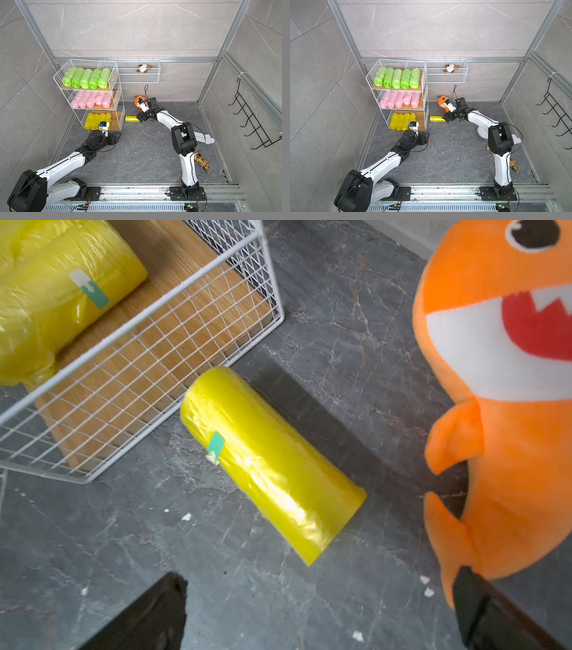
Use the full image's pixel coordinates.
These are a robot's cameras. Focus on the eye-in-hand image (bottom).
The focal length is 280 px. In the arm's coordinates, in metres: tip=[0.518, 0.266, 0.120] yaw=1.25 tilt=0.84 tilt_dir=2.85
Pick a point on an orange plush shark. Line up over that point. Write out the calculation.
Orange plush shark: at (524, 387)
Where the gripper would land: (333, 565)
Error right in the picture ≈ 0.101 m
Error up in the picture ≈ 0.084 m
Picture right, in the arm's axes = (cos(yaw), sin(yaw)) = (cos(1.25), sin(1.25)) = (0.315, 0.949)
Picture up, in the arm's axes = (-sin(yaw), cos(yaw)) = (-0.949, 0.315)
Move = error right × picture right + error up × picture up = 0.101 × (0.315, 0.949) + 0.084 × (-0.949, 0.315) = (-0.048, 0.122) m
New position = tip + move = (0.518, 0.266) + (-0.048, 0.122) = (0.470, 0.388) m
Length of the move = √((-0.048)² + 0.122²) = 0.131 m
Lined up before moving (within 0.02 m)? 0.131 ≥ 0.02, so no
